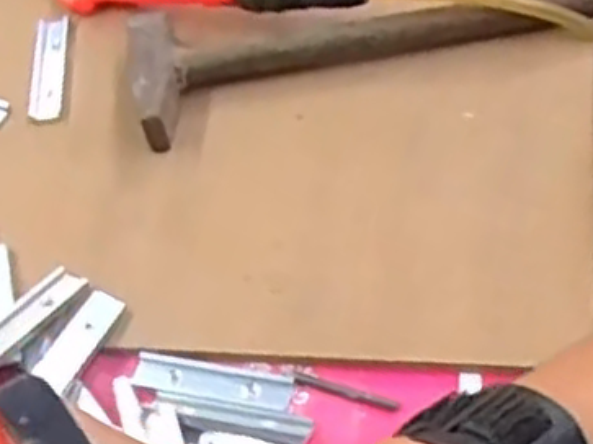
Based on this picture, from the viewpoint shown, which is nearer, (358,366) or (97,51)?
(358,366)

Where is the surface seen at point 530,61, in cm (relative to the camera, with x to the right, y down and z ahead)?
(12.6, -8.6, 56.8)

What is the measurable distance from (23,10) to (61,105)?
89 mm

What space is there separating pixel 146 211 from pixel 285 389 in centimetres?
13.1

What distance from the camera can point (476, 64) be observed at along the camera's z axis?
57.4cm

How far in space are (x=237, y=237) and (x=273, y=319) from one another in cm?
5.4

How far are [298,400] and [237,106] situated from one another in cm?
18.2

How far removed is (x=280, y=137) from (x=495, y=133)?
0.116 m

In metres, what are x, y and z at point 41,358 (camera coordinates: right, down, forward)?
(-0.121, 0.065, 0.499)

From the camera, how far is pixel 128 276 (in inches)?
21.09

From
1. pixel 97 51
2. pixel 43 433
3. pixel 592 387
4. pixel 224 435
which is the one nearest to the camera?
pixel 43 433

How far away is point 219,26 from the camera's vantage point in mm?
599

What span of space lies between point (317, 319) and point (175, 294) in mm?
74

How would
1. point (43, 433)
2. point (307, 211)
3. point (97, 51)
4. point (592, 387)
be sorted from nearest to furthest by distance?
point (43, 433)
point (592, 387)
point (307, 211)
point (97, 51)

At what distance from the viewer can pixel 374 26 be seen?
0.586 metres

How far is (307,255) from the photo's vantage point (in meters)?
0.533

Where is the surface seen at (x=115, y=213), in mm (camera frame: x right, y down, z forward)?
(-95, -4, 560)

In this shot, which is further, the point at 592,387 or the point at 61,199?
the point at 61,199

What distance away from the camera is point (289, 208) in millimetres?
549

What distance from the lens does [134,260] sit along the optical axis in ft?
1.780

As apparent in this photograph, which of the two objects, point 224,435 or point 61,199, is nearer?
point 224,435

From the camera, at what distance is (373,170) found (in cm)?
55.3

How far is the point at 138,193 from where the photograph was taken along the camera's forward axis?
1.855 ft
